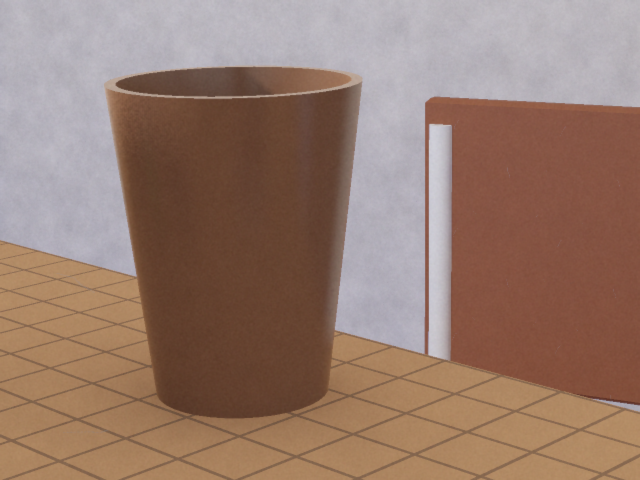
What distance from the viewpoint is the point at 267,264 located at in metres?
0.372

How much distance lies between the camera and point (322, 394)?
15.73 inches

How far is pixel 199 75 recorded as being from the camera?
0.417 meters

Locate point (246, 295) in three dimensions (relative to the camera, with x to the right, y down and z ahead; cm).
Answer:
(-1.9, 1.4, 37.3)

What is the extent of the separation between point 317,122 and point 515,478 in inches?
3.96

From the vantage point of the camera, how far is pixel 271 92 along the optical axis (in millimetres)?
419

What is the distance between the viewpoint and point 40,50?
2.801 meters

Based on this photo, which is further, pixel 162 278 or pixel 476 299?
pixel 476 299

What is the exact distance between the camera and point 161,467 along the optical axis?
35.3 cm

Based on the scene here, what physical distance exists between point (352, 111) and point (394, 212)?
215.5 cm

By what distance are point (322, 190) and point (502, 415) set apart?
0.252 ft

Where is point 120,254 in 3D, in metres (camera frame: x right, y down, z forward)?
(-0.388, 0.028, 2.819)

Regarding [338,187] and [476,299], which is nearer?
[338,187]

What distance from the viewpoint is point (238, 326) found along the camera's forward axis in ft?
1.233

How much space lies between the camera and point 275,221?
36.8 centimetres

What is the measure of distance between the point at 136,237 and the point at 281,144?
50 millimetres

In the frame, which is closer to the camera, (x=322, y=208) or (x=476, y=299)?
(x=322, y=208)
